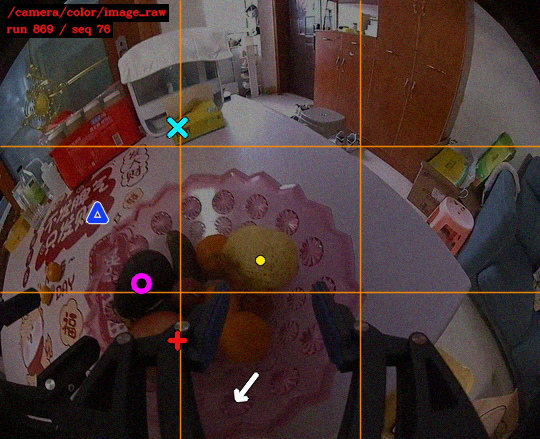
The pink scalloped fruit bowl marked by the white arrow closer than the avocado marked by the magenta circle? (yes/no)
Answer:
Yes
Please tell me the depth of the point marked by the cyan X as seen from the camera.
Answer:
39.8 cm
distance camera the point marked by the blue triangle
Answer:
32.3 cm
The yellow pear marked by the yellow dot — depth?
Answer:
15.7 cm
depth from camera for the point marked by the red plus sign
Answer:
6.4 cm
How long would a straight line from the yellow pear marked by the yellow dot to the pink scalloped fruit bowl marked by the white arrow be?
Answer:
11.7 cm
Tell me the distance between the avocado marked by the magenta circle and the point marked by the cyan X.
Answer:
38.6 cm
